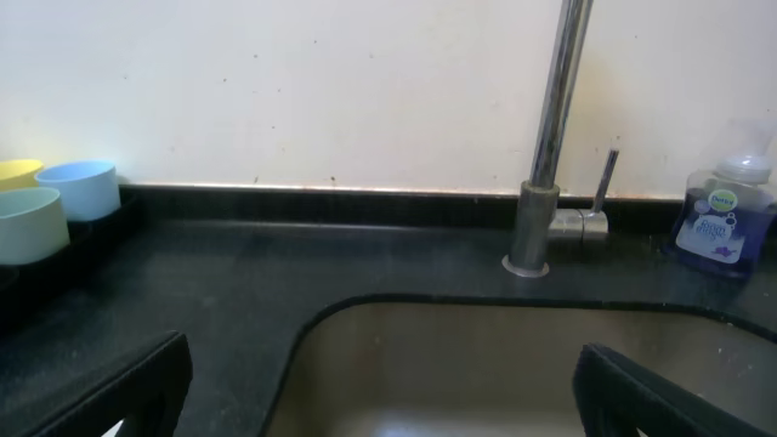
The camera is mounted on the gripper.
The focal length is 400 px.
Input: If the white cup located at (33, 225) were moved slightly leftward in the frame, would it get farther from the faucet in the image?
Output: yes
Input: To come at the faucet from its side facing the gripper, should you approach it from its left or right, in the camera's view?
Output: left
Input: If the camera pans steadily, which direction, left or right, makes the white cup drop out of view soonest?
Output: right
